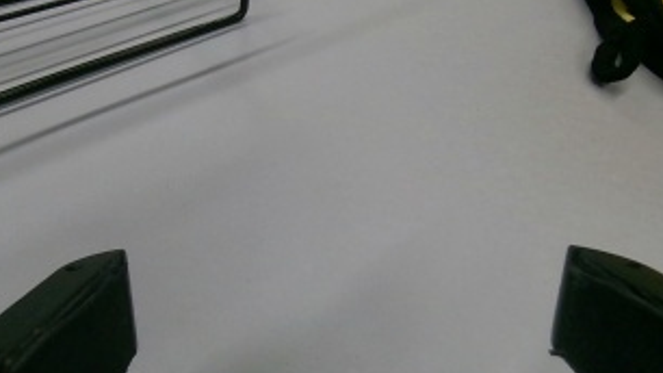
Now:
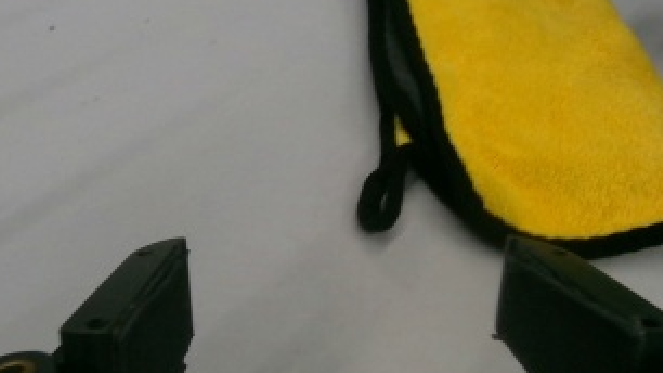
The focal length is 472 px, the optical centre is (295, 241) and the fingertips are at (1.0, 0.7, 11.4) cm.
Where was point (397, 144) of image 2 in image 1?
[625, 20]
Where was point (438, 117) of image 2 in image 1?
[660, 4]
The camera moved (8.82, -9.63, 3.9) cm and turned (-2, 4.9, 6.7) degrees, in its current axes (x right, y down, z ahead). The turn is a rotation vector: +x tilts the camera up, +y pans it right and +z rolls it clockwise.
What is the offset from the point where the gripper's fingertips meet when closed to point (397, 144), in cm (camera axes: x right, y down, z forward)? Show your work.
Match in image 1: (625, 20)
Lens distortion: small
Corrected for the turn = (625, 20) rotated by (2, -4.9, -6.7) degrees = (546, -22)
Parallax in y = -22 - 144 = -166 px
Pixels from centre = -22 - 241 = -263 px
Depth = (focal length × move down - pixels from centre × move ahead) / parallax = (472 × (-9.63) - (-263) × 3.9) / (-166) = (-4545.36 - (-1025.7)) / (-166) = -3519.66 / (-166) = 21.2 cm
Right of the camera = (x - centre x) × depth / focal length = (397 - 295) × 21.2 / 472 = 4.6 cm
Down from the camera = (y - centre y) × depth / focal length = (144 - 241) × 21.2 / 472 = -4.4 cm
From the fingertips = (right, down, depth) - fingertips = (4.6, -4.4, 21.2) - (1.0, 0.7, 11.4) = (3.6, -5.1, 9.8) cm
Is that point where the fingertips would close? no
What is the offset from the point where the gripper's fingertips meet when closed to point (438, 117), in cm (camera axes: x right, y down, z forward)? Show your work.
Match in image 1: (660, 4)
Lens distortion: small
Corrected for the turn = (660, 4) rotated by (2, -4.9, -6.7) degrees = (576, -40)
Parallax in y = -40 - 117 = -157 px
Pixels from centre = -40 - 241 = -281 px
Depth = (focal length × move down - pixels from centre × move ahead) / parallax = (472 × (-9.63) - (-281) × 3.9) / (-157) = (-4545.36 - (-1095.9)) / (-157) = -3449.46 / (-157) = 22.0 cm
Right of the camera = (x - centre x) × depth / focal length = (438 - 295) × 22.0 / 472 = 6.7 cm
Down from the camera = (y - centre y) × depth / focal length = (117 - 241) × 22.0 / 472 = -5.8 cm
From the fingertips = (right, down, depth) - fingertips = (6.7, -5.8, 22.0) - (1.0, 0.7, 11.4) = (5.7, -6.5, 10.6) cm
Is that point where the fingertips would close? no
